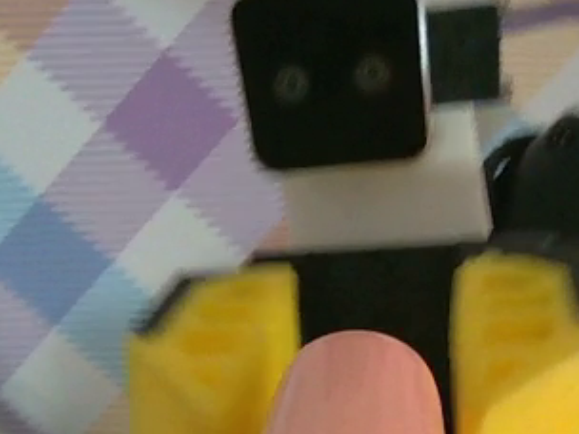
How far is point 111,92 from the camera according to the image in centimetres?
69.4

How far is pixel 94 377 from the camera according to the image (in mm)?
718

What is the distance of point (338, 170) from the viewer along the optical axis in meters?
0.18

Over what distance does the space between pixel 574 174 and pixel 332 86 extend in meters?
0.11

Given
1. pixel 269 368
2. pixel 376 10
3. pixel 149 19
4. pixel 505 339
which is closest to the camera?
pixel 505 339

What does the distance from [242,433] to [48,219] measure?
63.6 centimetres

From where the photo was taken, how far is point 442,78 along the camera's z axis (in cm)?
17.7

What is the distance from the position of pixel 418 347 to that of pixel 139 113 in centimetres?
56.5

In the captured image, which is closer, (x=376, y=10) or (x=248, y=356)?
(x=248, y=356)

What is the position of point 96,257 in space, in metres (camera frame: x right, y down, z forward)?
(-0.179, 0.039, 0.708)

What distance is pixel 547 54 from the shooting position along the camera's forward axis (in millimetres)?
665

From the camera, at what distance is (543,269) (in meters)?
0.14

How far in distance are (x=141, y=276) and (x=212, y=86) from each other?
18.6cm

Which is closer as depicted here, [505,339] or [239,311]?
[505,339]

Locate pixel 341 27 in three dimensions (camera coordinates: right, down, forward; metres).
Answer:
(0.012, -0.041, 0.171)

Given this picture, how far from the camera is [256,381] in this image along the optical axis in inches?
4.82

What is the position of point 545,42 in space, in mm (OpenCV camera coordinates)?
(224, -151, 664)

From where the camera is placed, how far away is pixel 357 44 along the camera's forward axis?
17.2 centimetres

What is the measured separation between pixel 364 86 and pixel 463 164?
0.099 feet

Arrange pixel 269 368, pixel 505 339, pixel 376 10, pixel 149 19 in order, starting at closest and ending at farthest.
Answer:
1. pixel 505 339
2. pixel 269 368
3. pixel 376 10
4. pixel 149 19

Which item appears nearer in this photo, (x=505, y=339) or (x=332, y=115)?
(x=505, y=339)

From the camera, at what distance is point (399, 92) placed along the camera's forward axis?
17.3cm

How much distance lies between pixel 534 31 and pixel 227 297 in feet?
1.94
